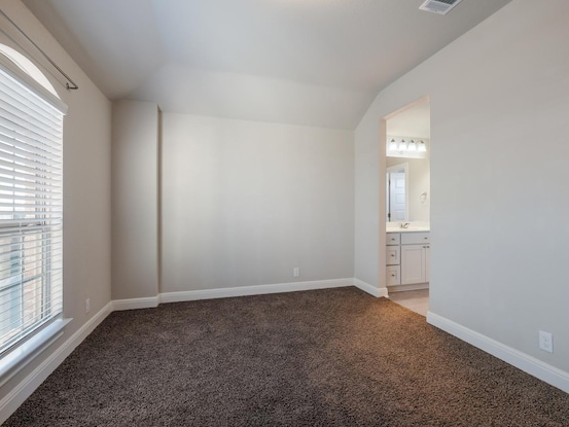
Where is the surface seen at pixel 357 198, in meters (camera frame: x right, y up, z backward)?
(1.07, 0.22, -4.23)

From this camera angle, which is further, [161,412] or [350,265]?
[350,265]

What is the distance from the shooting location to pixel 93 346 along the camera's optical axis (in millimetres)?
2535

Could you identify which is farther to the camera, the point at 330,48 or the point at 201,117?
the point at 201,117

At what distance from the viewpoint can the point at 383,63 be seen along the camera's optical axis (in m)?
2.96

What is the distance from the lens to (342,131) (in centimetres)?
428

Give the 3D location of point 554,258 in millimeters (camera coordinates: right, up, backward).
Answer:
(1740, -292, -1790)

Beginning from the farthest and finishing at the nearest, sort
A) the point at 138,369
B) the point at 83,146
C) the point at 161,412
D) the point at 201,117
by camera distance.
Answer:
the point at 201,117 > the point at 83,146 > the point at 138,369 > the point at 161,412

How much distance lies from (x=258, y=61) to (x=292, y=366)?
2.79 m

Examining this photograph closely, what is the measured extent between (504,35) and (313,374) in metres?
2.82

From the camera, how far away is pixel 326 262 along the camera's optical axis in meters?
4.22

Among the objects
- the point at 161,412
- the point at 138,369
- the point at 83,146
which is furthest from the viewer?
the point at 83,146

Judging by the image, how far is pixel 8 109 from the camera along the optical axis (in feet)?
5.85

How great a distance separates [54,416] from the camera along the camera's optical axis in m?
1.70

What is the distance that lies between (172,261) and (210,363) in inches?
70.2

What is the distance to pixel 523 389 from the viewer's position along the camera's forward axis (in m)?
1.76

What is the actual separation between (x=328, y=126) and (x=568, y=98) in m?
2.74

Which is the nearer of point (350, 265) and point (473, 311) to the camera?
point (473, 311)

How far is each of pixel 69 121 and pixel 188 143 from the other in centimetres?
143

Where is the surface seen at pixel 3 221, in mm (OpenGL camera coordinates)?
(-1609, -48, -1801)

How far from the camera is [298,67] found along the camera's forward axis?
3.09m

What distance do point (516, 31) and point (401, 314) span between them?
105 inches

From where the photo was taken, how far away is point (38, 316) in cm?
212
